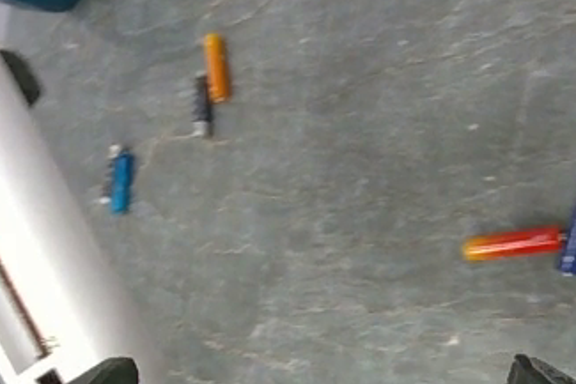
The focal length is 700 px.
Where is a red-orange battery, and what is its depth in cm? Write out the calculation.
Pixel: (546, 239)
Edge pixels: (462, 250), (563, 238)
Apparent span = √((563 - 462)² + (250 - 238)²) = 102 px
True span ≈ 4.3 cm
Distance = focal length × true span / apparent span = 700 × 4.3 / 102 = 29.5 cm
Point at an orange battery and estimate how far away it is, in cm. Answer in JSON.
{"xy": [215, 45], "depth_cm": 42.5}
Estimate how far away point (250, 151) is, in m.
0.408
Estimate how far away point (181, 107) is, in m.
0.455
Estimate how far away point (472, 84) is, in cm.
31.4
